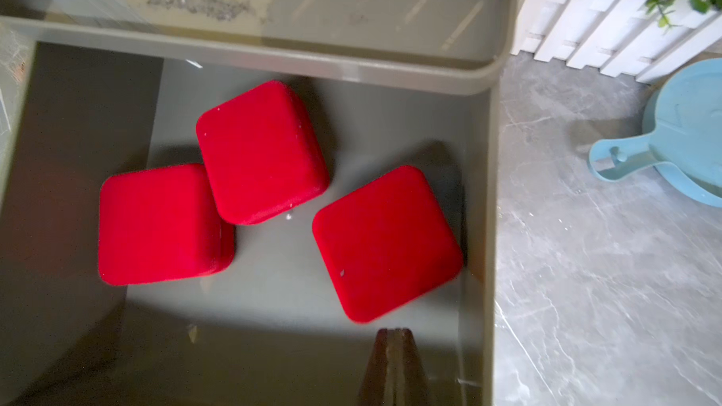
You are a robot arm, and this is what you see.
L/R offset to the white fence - right by 182 mm
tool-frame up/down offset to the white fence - up by 107 mm
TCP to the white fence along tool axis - 232 mm
